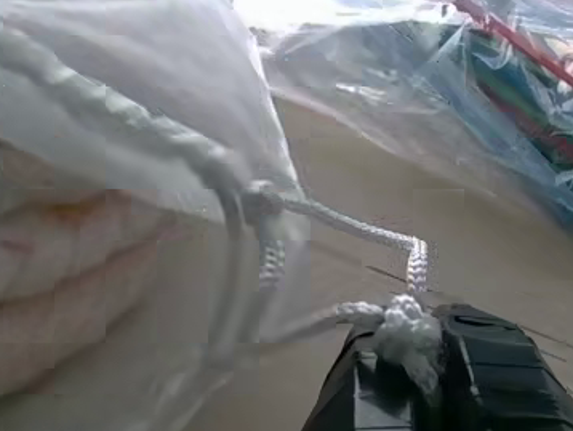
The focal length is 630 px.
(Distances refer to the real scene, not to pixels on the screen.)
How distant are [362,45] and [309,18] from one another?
0.032 m

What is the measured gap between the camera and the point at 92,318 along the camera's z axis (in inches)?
6.05

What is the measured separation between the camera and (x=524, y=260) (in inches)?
10.34

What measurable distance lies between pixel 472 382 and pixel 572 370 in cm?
17.5

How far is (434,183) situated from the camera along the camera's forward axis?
30.1cm

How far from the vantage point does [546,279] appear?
25.5cm

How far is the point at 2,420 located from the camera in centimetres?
16.0

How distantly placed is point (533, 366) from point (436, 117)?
0.253 m

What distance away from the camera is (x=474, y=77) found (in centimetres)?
30.4

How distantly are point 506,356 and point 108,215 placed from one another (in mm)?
102

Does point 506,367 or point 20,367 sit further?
point 20,367

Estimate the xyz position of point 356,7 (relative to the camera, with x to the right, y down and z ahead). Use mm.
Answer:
(37, -108, 336)

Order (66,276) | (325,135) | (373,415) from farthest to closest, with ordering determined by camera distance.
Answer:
(325,135)
(66,276)
(373,415)

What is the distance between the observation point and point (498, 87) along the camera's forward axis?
0.980 ft

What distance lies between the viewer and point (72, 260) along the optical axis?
0.144m

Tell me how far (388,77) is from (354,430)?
27.2 centimetres

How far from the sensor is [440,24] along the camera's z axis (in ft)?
1.044

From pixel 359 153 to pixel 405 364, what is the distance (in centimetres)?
24.5

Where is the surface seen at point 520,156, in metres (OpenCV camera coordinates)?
(0.112, -0.028, 0.294)

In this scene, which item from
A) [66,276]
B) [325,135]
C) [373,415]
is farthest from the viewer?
[325,135]

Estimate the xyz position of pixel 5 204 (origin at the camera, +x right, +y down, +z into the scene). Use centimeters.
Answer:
(-5.8, -0.2, 13.9)

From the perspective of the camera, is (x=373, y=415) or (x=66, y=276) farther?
(x=66, y=276)
